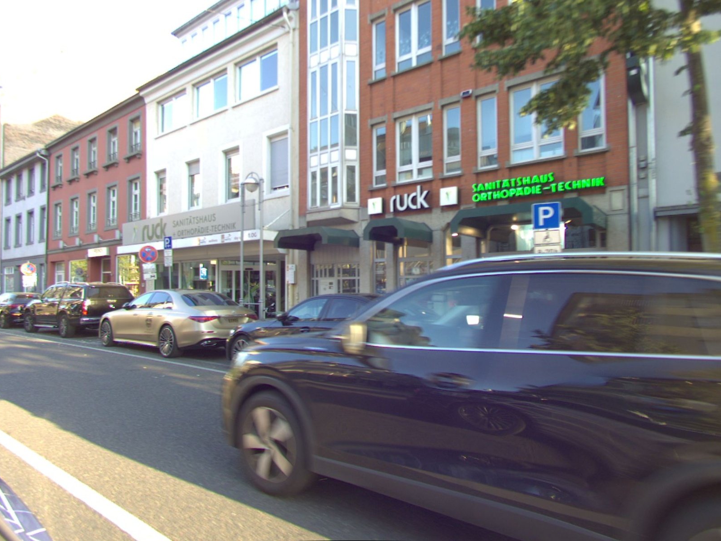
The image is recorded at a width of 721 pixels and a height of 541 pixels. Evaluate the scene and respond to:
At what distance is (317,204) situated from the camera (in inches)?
548

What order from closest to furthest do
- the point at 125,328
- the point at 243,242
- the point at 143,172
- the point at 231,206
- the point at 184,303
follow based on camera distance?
the point at 184,303 < the point at 125,328 < the point at 243,242 < the point at 231,206 < the point at 143,172

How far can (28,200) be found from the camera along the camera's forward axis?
29.4m

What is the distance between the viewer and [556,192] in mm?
9264

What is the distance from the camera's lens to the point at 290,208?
1387 cm

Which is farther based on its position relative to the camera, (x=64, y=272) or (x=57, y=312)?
(x=64, y=272)

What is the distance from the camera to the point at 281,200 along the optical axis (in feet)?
47.0

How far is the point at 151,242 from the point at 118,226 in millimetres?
5783

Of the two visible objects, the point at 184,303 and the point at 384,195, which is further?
the point at 384,195

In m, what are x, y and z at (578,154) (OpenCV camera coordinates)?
(4.35, -2.24, 9.01)

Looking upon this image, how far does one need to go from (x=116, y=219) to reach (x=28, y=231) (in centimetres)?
1236

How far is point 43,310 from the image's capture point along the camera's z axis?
15541 millimetres

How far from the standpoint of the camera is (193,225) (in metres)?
15.2

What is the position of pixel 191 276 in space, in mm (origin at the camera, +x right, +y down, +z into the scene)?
(-6600, 225, 17459)

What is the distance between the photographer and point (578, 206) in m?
7.59

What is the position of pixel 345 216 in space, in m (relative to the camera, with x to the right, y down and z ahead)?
(-0.41, -1.42, 12.18)

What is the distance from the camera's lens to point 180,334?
30.9 ft

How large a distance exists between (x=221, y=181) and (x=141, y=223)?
380 cm

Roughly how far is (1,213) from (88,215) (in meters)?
15.2

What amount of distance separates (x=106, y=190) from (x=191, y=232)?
33.7 feet

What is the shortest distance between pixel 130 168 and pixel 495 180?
57.4 ft

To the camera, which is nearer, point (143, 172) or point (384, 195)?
point (384, 195)

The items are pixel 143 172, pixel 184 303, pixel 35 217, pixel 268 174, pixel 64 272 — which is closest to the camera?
pixel 184 303
